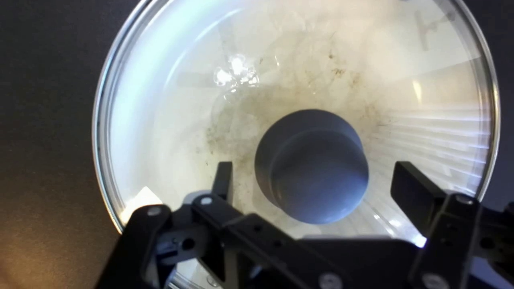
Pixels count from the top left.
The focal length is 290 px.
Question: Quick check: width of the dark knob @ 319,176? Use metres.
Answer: 0.063 metres.

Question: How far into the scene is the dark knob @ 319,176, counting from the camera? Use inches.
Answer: 6.0 inches.

